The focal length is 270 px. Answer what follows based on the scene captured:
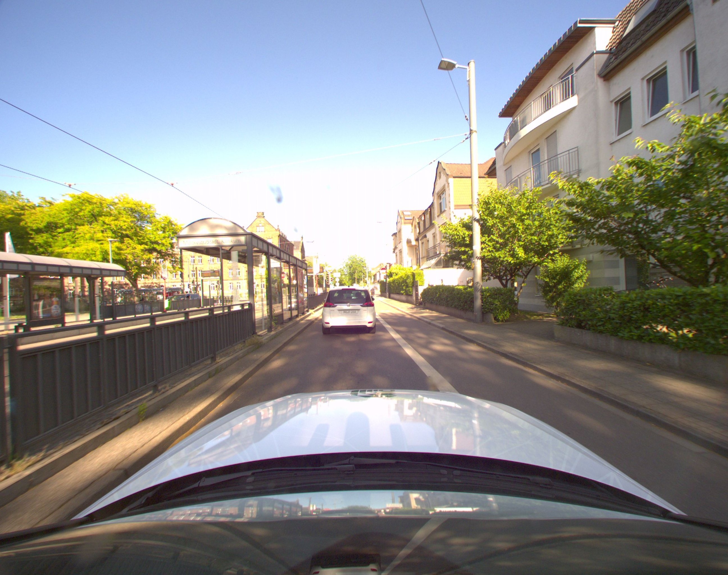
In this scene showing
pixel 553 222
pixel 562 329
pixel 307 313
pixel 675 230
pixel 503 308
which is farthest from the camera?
pixel 307 313

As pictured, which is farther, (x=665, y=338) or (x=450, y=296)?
(x=450, y=296)

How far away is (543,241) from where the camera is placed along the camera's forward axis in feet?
30.9

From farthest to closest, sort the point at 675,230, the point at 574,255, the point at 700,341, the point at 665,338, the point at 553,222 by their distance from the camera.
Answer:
the point at 574,255 > the point at 553,222 > the point at 675,230 > the point at 665,338 > the point at 700,341

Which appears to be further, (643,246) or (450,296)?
(450,296)

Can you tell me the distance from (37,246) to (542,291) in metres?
42.2

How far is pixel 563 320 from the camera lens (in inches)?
254

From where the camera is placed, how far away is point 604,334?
531 cm

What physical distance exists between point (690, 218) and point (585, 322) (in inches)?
94.3

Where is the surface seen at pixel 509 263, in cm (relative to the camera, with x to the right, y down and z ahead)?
(524, -83, 1013)

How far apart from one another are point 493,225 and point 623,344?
626 centimetres

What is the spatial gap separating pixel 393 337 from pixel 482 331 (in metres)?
2.69

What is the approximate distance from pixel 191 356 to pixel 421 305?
645 inches

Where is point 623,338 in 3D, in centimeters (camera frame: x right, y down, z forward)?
(462, 94, 496)

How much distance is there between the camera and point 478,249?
39.9 feet

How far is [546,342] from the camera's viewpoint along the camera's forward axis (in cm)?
622

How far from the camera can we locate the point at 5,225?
28.7 m

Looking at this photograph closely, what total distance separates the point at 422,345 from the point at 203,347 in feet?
15.9

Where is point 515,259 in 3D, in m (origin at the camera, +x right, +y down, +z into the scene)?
(5.20, -0.92, 9.67)

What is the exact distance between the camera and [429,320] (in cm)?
1171

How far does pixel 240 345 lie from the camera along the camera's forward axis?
240 inches

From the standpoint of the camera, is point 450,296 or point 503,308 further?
point 450,296

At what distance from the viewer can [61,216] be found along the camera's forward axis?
26565mm
